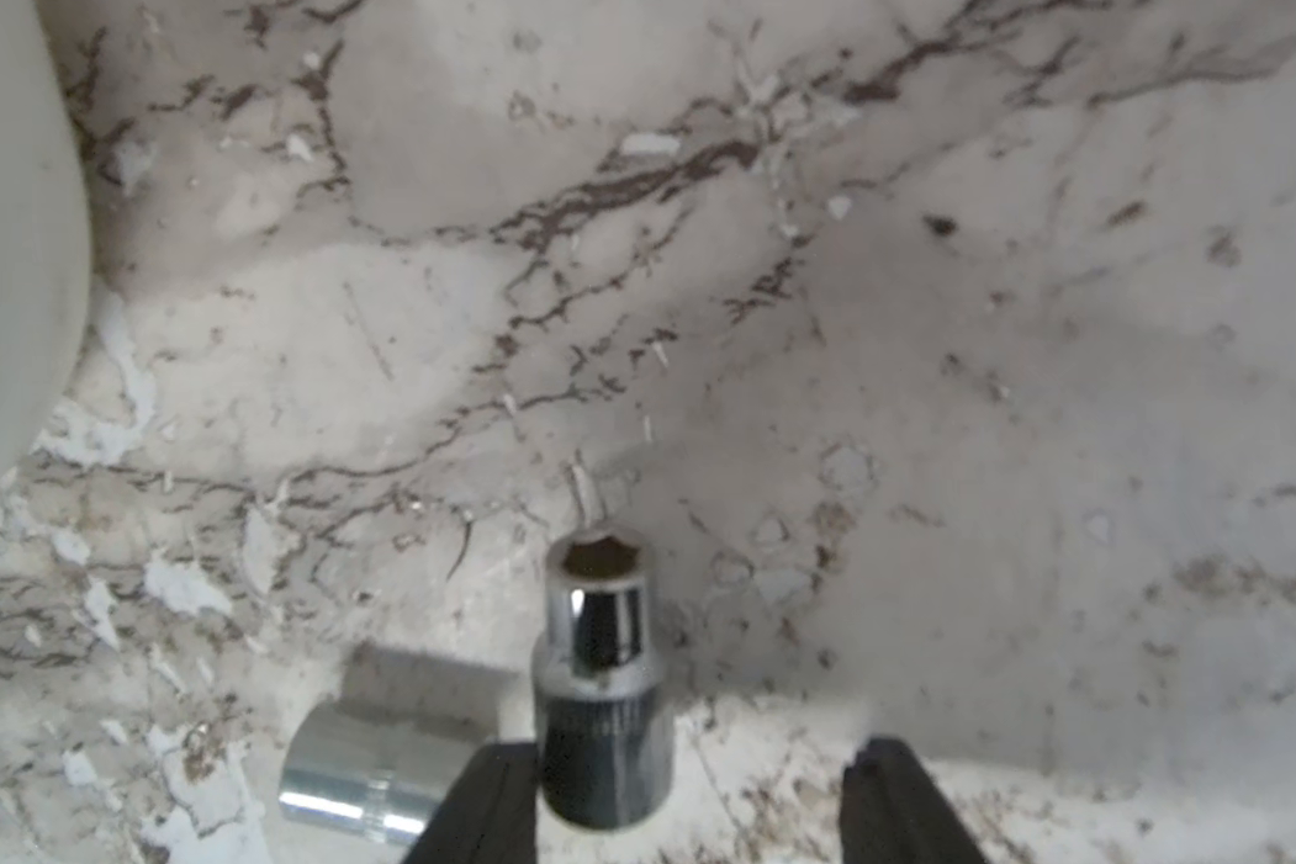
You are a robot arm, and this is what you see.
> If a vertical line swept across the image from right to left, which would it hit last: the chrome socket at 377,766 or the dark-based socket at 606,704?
the chrome socket
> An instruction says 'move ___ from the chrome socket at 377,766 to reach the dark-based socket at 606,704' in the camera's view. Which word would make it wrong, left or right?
left
